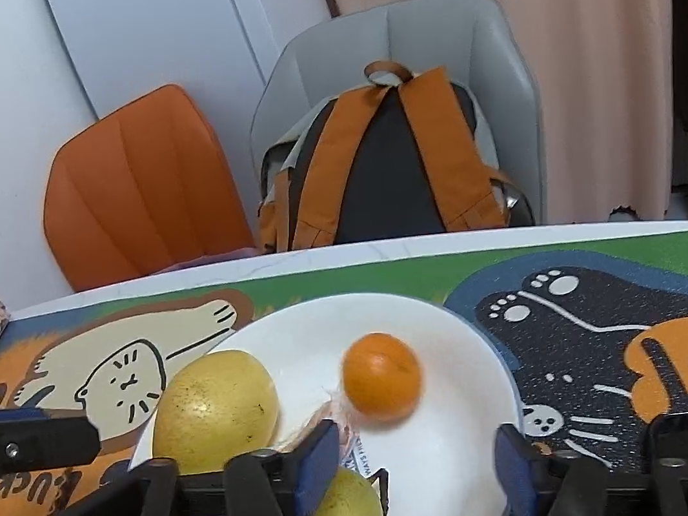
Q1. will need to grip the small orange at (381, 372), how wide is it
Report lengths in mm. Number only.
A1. 40

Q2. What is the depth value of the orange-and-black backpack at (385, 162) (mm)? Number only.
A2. 596

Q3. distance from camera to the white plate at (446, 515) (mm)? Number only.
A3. 195

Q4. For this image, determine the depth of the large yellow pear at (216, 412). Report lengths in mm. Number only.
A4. 215

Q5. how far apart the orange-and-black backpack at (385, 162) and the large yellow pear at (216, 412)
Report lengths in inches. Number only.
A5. 18.0

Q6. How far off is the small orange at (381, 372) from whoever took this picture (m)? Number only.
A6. 0.233

